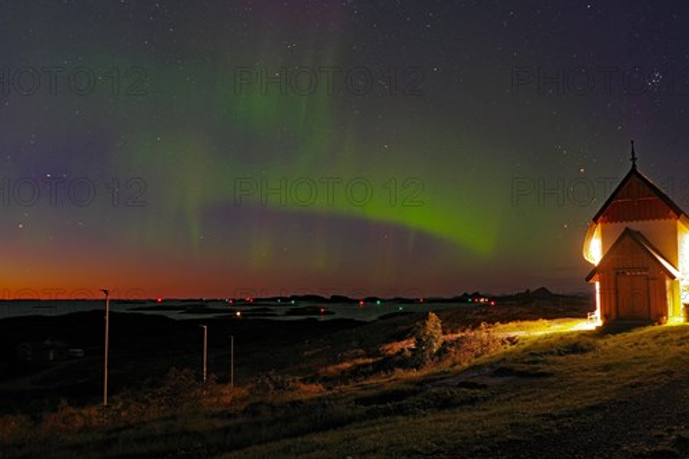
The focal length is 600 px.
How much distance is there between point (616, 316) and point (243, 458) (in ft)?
81.2

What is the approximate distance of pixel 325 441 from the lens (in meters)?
14.4

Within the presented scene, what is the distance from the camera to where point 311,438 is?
15.2m

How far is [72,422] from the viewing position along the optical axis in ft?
77.5

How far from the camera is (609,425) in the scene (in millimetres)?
12977

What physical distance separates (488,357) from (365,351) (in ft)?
60.5

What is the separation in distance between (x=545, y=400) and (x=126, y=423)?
594 inches

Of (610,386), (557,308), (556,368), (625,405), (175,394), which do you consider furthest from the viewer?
(557,308)

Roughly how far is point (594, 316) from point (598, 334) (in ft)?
32.2

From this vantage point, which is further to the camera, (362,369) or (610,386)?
(362,369)

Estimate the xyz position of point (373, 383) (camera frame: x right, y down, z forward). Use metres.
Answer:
(1.30, 6.83, 26.76)

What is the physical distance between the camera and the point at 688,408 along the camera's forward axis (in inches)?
539

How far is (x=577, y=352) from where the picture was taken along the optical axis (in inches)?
969

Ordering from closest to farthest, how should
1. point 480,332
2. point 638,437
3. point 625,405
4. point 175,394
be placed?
point 638,437 → point 625,405 → point 175,394 → point 480,332

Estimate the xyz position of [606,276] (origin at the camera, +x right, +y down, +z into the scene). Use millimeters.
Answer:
(14465, 2611, 32782)

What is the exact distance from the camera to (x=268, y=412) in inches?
842

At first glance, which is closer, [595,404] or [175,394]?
[595,404]

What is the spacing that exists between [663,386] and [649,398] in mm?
1618

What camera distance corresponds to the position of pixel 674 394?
15.1 metres

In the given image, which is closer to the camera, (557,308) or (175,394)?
(175,394)

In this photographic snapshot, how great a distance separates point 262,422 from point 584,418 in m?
9.96

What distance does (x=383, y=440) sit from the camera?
44.2 feet

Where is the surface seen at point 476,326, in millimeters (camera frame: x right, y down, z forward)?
(11911, 8784, 54152)
